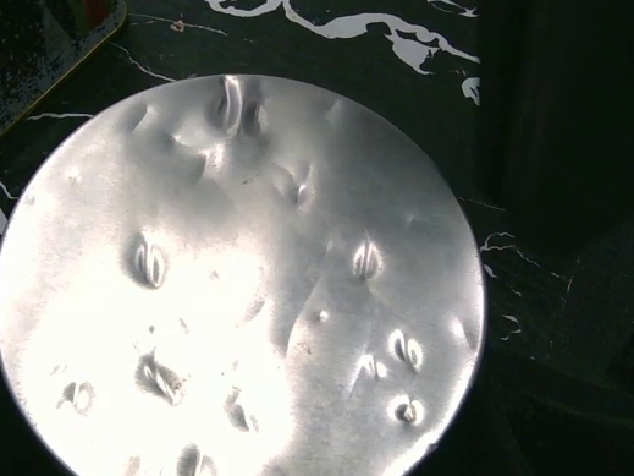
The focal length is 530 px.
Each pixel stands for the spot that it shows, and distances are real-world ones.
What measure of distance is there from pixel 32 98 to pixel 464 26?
0.549 ft

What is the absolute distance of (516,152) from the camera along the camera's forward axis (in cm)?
9.0

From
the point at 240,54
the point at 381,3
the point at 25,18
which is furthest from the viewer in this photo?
the point at 381,3

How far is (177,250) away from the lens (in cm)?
8.5

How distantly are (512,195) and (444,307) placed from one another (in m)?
0.025

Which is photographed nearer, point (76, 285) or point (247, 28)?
point (76, 285)

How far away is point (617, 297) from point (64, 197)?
0.542 ft

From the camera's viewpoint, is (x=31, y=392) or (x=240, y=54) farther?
(x=240, y=54)

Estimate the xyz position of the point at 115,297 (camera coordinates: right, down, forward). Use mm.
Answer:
(-32, 10, 80)

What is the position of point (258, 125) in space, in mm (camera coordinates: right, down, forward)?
(-11, -21, 98)

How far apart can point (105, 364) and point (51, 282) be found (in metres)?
0.017

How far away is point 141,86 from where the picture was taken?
0.185 m

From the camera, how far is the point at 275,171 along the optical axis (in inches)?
3.72

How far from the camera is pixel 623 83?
2.85 inches

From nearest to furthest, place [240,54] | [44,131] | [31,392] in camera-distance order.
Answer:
[31,392], [44,131], [240,54]

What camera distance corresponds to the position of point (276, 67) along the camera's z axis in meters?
0.197

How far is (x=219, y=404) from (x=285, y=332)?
15mm

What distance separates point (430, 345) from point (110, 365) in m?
0.048

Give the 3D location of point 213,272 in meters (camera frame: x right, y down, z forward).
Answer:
(-0.017, 0.006, 0.084)

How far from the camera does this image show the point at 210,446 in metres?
0.072

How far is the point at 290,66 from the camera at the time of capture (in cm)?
19.8

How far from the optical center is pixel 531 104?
0.079 meters
